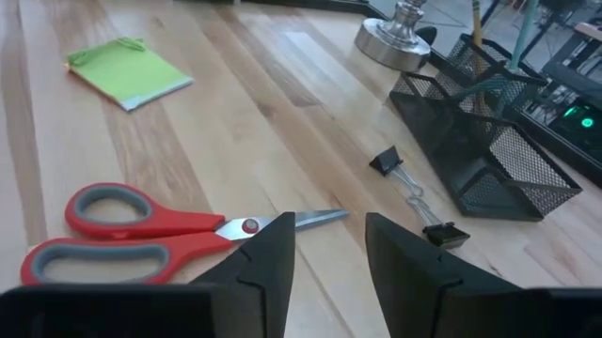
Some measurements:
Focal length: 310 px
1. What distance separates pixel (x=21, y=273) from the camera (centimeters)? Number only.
15
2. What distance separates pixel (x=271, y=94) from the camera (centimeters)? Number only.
34
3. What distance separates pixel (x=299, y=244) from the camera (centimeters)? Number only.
21
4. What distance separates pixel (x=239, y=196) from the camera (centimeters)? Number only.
23
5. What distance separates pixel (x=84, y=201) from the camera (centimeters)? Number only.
18
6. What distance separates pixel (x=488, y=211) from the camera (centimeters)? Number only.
29
